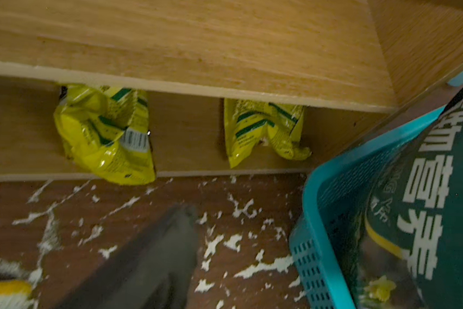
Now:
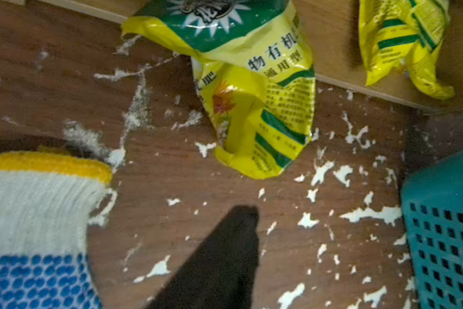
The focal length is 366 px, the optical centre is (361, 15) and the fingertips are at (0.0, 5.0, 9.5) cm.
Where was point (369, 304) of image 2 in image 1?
out of view
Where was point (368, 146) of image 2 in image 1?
[255, 214]
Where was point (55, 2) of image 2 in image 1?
out of view
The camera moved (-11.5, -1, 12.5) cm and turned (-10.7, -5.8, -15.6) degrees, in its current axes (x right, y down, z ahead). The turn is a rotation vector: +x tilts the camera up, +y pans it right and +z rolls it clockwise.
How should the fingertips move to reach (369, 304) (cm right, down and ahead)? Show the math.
Match in image 1: out of view, so can't triangulate
Depth by eye ≈ 25.8 cm
Right of the camera ≈ 0.6 cm
Down from the camera ≈ 19.1 cm
From the fingertips = (right, down, depth) − fingertips = (0.6, 19.1, 25.8) − (0.0, 5.0, 9.5) = (0.6, 14.1, 16.3) cm
Is that point where the fingertips would close? no
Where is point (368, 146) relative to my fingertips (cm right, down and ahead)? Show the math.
Match in image 1: (255, 214)
Lens distortion: small
With the camera's turn undone = (255, 214) rotated by (10.7, 5.8, 15.6) degrees = (264, 103)
Parallax in x = 264 − 368 = -104 px
Pixels from centre = 264 − 361 = -97 px
Depth = (focal length × move right − pixels from centre × move ahead) ÷ parallax = (366 × (-11.5) − (-97) × 12.5) ÷ (-104) = (-4209 − (-1212.5)) ÷ (-104) = -2996.5 ÷ (-104) = 28.8 cm
Right of the camera ≈ 0.5 cm
Down from the camera ≈ 9.6 cm
From the fingertips = (right, down, depth) − fingertips = (0.5, 9.6, 28.8) − (0.0, 5.0, 9.5) = (0.5, 4.6, 19.3) cm
Is that point where the fingertips would close? no
